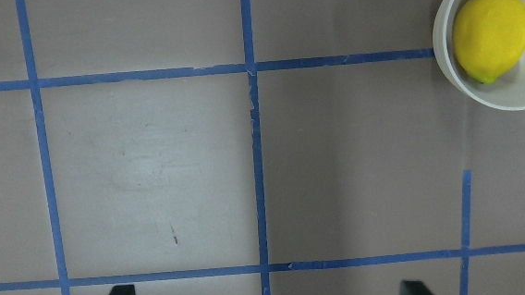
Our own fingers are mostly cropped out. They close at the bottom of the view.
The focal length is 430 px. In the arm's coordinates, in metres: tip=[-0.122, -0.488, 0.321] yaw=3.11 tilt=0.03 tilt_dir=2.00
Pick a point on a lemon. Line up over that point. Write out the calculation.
Lemon: pixel (489, 27)
Spot straight below the gripper: (240, 147)
Error right in the image ≈ 0.235 m
Error up in the image ≈ 0.121 m
Image right, in the arm's axes = (cos(yaw), sin(yaw)) = (cos(3.11), sin(3.11)) = (-1.000, 0.032)
Image up, in the arm's axes = (-sin(yaw), cos(yaw)) = (-0.032, -1.000)
Move = error right * image right + error up * image up = 0.235 * (-1.000, 0.032) + 0.121 * (-0.032, -1.000) = (-0.239, -0.113) m
Target = tip + move = (-0.122, -0.488) + (-0.239, -0.113) = (-0.361, -0.601) m
Length of the move = sqrt((-0.239)^2 + (-0.113)^2) = 0.264 m
Already lined up (within 0.02 m)? 0.264 >= 0.02, so no
